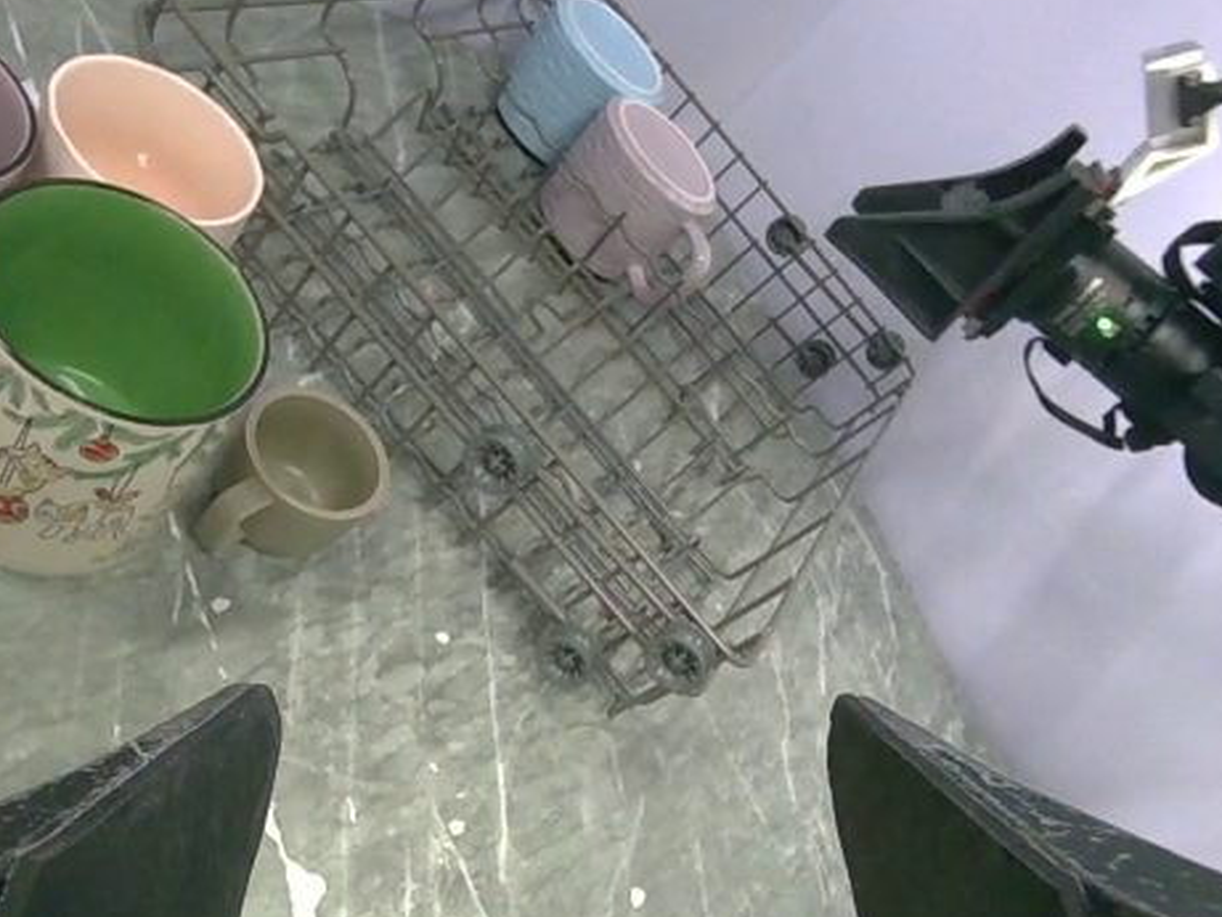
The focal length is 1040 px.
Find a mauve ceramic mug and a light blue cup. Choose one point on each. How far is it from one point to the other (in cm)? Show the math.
Mauve ceramic mug: at (629, 189), depth ≈ 68.3 cm
Light blue cup: at (581, 56), depth ≈ 71.0 cm
Gap across the image ≈ 10.7 cm
Depth gap = 71.0 - 68.3 = 2.7 cm
Distance = √(gap across the image² + depth gap²) = √(10.7² + 2.7²) = 11.0 cm
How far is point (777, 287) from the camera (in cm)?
91.9
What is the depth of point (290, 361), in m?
0.530
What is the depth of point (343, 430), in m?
0.471
